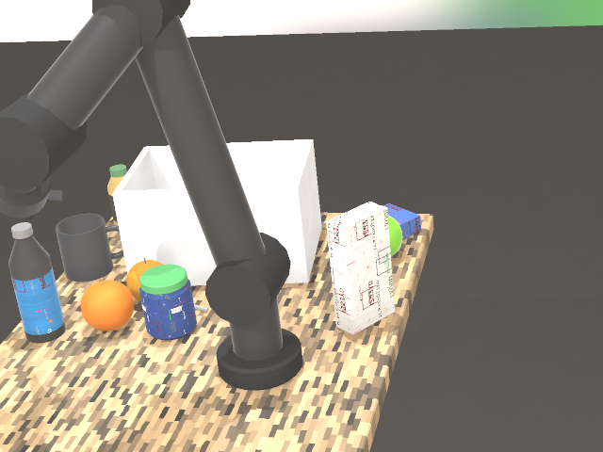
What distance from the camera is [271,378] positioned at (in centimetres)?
151.1

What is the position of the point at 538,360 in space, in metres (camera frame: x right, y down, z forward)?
(0.684, 0.387, 3.176)

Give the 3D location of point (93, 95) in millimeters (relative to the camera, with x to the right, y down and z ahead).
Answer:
(-246, -154, 1302)

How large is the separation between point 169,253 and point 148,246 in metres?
0.036

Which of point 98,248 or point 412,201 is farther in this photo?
point 412,201

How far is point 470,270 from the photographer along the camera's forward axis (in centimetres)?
369.2

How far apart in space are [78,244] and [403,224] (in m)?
0.548

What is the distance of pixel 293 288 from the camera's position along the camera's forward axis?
5.811 feet

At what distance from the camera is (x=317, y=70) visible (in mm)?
5810

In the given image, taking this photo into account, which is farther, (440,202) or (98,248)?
(440,202)

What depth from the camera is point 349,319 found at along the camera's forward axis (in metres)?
1.619

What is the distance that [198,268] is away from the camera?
1.798 metres

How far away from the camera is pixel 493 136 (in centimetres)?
474.4

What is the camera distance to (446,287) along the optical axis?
11.831 feet

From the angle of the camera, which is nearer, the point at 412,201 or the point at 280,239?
the point at 280,239

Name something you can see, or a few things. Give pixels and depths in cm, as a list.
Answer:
- bottle [35, 287]: 165.4 cm
- mug [86, 247]: 183.8 cm

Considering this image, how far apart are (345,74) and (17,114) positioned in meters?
4.535

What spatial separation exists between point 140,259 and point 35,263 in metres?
0.210
